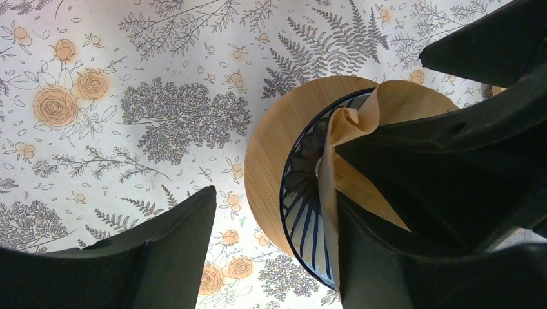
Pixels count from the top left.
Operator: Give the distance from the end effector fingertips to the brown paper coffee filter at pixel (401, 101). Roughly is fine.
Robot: 8 cm.
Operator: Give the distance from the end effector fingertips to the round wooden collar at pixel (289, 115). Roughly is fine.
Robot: 5 cm.
